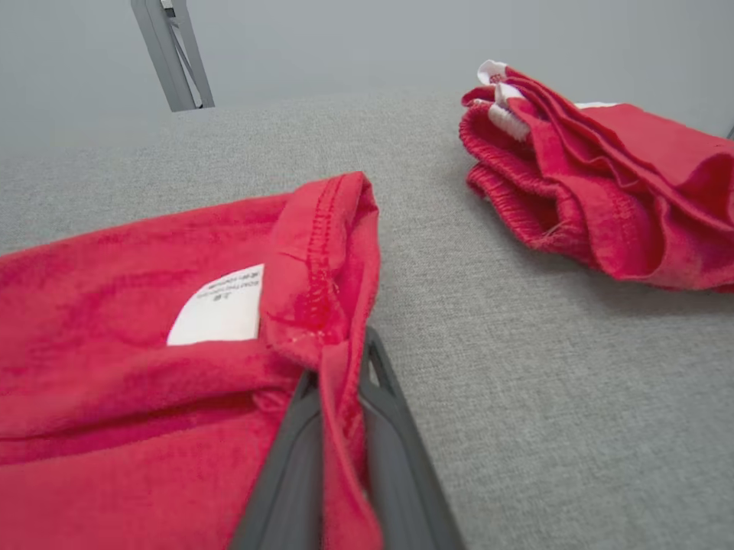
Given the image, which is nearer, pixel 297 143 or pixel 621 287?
pixel 621 287

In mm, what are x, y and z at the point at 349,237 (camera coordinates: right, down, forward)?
(-6, -12, 122)

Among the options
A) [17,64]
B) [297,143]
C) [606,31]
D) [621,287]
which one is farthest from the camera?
[606,31]

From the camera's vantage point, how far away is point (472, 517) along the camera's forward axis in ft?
0.330

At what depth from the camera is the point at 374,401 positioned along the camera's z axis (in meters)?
0.074

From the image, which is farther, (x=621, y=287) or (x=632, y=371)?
(x=621, y=287)

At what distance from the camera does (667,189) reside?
0.440 ft

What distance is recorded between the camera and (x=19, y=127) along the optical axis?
55.7cm

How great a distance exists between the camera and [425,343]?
0.455 feet

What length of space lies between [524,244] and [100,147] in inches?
10.97

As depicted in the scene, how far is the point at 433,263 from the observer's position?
0.550 ft

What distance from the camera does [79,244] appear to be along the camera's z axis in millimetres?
142

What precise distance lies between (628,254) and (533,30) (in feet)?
1.961

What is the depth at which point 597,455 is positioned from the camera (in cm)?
11.3

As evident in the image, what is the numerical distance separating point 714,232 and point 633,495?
8.8 cm

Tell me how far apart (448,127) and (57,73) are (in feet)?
1.944

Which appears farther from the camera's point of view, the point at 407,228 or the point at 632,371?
the point at 407,228

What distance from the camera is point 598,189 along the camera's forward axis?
14.7 cm

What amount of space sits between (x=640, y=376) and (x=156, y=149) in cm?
29.0

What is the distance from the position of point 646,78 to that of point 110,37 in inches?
32.76

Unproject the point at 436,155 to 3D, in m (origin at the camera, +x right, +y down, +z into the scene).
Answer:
(0.042, -0.072, 0.239)

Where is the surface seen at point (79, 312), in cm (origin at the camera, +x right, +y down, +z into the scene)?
(-10.2, 1.3, 12.7)

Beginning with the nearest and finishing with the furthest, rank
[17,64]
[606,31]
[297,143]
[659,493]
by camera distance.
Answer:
[659,493] → [297,143] → [17,64] → [606,31]
